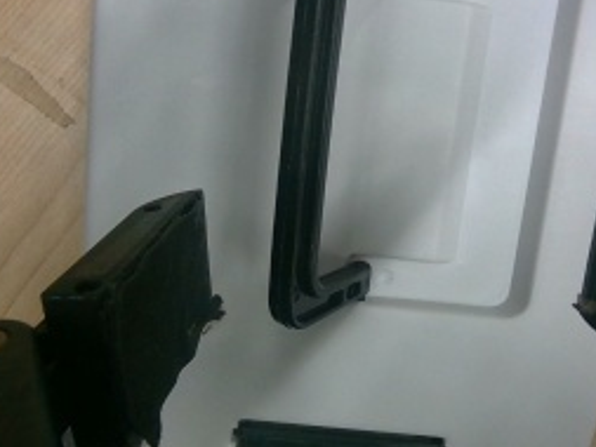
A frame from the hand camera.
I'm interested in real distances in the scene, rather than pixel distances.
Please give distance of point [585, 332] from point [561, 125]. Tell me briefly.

Point [585, 332] and point [561, 125] are 6.9 cm apart.

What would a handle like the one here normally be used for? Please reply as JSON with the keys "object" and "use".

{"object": "handle", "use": "gripping something by hand to pull, lift or carry it"}

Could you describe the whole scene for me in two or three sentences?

A smooth white panel with a recessed rounded area fills most of the view, and a long black bar with a bent end lies over it. Dark gripper parts with worn, ragged edges show at the lower left and right, and a black strip runs along the bottom. A light wooden surface is visible on the left.

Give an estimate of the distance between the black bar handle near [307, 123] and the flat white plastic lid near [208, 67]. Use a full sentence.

The real-world distance between the black bar handle near [307, 123] and the flat white plastic lid near [208, 67] is approximately 5.8 cm.

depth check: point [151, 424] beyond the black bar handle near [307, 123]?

no

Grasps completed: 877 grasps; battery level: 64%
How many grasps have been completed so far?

So far, 877 grasps have been completed.

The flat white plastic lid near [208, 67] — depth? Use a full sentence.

Seen from the camera, the flat white plastic lid near [208, 67] lies at a depth of 15.8 cm.

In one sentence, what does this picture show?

It shows a close view of a black bar-shaped handle over a white panel, with dark gripper parts at the edges and light wood on the left.

